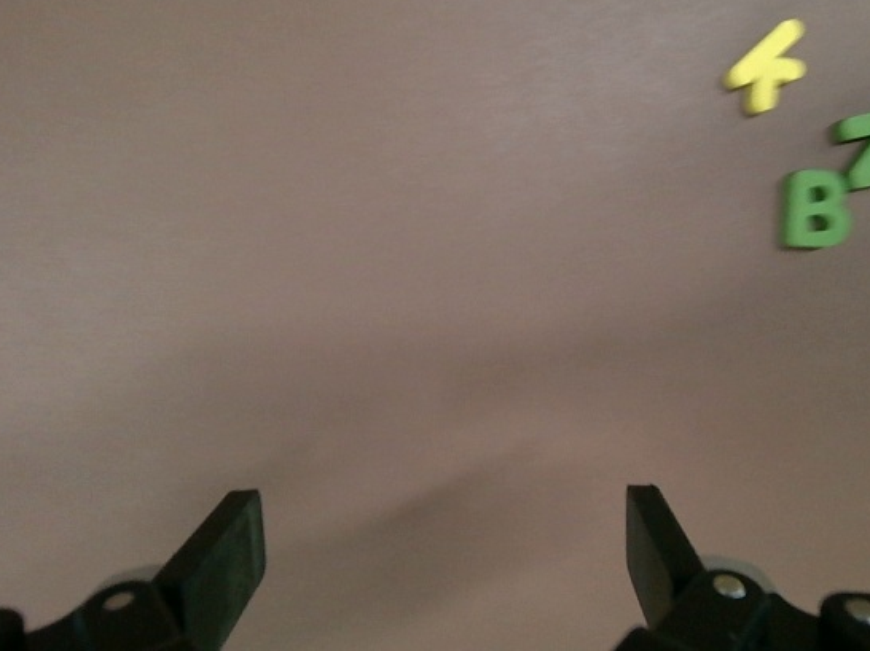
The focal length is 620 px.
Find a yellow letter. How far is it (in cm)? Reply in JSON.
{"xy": [765, 67], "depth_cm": 24.2}
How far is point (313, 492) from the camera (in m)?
0.246
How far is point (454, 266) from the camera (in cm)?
24.4
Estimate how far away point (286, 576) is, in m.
0.248
